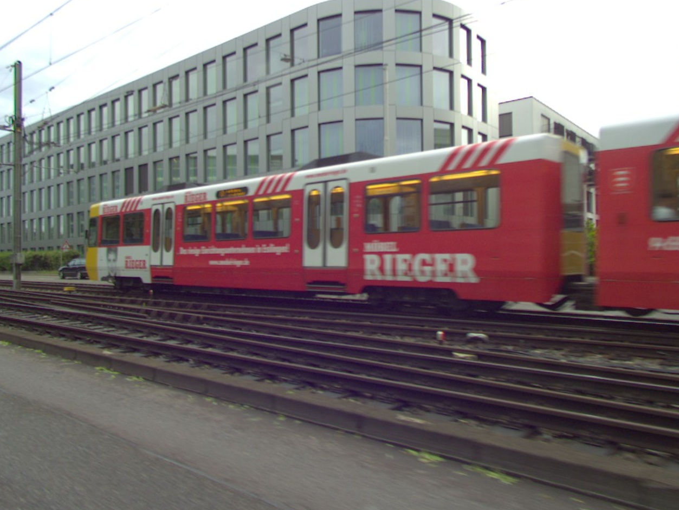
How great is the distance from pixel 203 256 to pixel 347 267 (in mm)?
5546

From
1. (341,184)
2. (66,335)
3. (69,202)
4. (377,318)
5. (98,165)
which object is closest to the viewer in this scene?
(66,335)

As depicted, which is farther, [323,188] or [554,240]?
[323,188]

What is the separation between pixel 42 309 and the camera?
45.2 feet

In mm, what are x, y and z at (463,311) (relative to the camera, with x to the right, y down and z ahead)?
(2516, 1121, 11192)

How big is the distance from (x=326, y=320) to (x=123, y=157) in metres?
46.3

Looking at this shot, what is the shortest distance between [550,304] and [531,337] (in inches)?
69.0

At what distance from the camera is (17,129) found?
25139 mm

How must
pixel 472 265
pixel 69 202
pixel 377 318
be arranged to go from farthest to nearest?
pixel 69 202 > pixel 377 318 > pixel 472 265

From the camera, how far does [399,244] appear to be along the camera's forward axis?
11.6 metres

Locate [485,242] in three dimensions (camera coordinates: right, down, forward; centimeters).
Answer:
(276, -22, 1036)

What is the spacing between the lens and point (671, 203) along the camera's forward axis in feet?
27.9

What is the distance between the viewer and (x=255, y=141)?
135ft

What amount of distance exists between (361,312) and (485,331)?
4.43m

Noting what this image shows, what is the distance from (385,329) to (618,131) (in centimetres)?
523

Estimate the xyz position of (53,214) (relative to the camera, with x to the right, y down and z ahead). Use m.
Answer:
(-33.64, -4.60, 61.93)

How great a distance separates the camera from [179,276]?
16905mm

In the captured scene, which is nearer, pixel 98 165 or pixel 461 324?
pixel 461 324

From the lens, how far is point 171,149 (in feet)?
156

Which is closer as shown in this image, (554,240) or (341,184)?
(554,240)

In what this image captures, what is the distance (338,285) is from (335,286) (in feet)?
0.35

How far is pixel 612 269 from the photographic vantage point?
30.9 ft

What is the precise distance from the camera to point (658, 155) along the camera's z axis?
876 centimetres
